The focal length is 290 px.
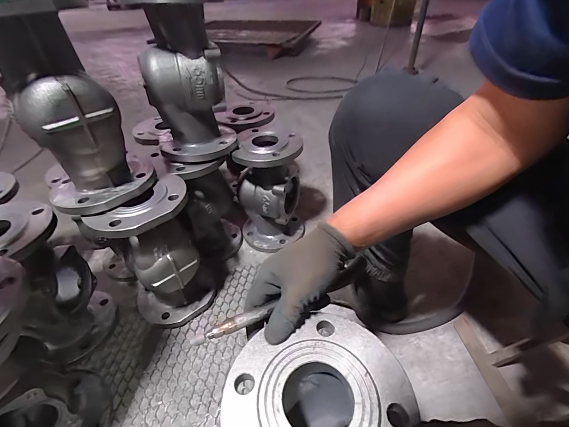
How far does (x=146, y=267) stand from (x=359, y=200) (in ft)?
1.354

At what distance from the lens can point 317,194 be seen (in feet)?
3.446

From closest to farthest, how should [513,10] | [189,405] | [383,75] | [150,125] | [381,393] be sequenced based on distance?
[513,10], [381,393], [383,75], [189,405], [150,125]

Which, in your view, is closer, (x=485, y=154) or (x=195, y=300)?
(x=485, y=154)

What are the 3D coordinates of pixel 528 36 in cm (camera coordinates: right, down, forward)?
(18.4, -13.3, 22.1)

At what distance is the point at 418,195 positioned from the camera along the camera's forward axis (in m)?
0.316

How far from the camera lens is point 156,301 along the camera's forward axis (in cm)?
67.9

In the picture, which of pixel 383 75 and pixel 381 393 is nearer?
pixel 381 393

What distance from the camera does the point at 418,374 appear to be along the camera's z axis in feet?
1.891

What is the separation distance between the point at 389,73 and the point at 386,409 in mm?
388

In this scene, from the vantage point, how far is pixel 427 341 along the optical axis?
62.5cm

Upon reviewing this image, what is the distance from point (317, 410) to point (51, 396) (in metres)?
0.361

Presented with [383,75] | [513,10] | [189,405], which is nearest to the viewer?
[513,10]

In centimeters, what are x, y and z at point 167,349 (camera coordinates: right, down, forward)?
(-24.7, 28.7, 62.1)

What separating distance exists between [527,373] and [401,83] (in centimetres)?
60.9

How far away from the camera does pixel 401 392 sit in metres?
0.282

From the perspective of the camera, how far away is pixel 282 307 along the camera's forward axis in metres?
0.324

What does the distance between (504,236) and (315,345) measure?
0.259m

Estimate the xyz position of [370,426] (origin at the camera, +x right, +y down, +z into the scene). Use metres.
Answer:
(0.076, 0.188, 0.260)

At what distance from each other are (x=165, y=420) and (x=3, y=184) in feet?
1.823

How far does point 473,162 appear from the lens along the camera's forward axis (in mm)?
299

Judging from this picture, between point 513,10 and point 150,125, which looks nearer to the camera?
point 513,10

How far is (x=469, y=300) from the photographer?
697 mm
